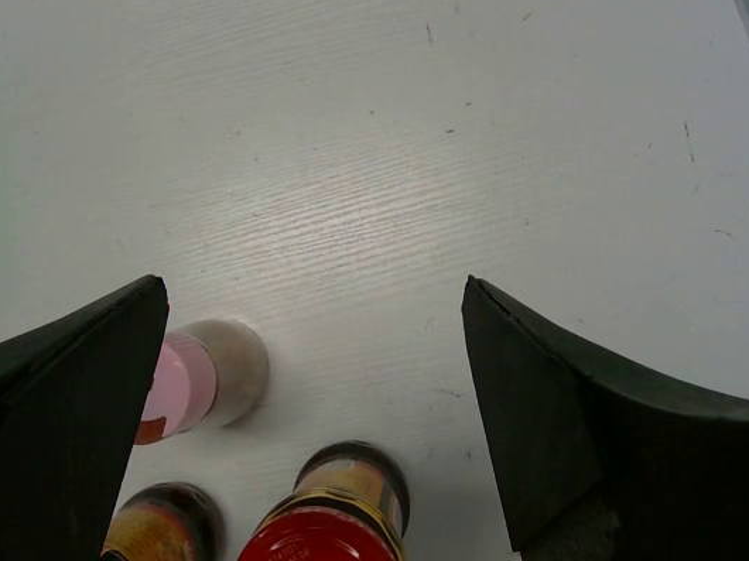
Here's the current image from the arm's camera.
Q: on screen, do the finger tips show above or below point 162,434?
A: Above.
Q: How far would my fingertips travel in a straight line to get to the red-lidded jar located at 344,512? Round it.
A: Approximately 11 centimeters.
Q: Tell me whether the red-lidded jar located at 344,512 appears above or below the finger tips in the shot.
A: Below.
